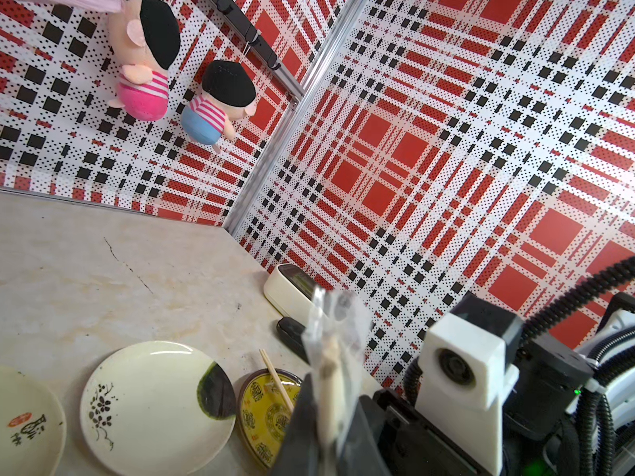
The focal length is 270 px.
The range from the camera to point (x=243, y=357) is 42.8 cm.
Between the yellow dish near (x=265, y=412) and point (x=43, y=340), the object deeper in the scene is the yellow dish near (x=265, y=412).
The estimated depth of point (x=467, y=253) from the camera is 61.8 cm.
The nearer to the camera, of point (x=95, y=121) and point (x=54, y=350), is point (x=54, y=350).
The yellow dish near (x=265, y=412) and point (x=243, y=357) are 9.1 cm apart.
The depth of point (x=174, y=89) is 56.6 cm.
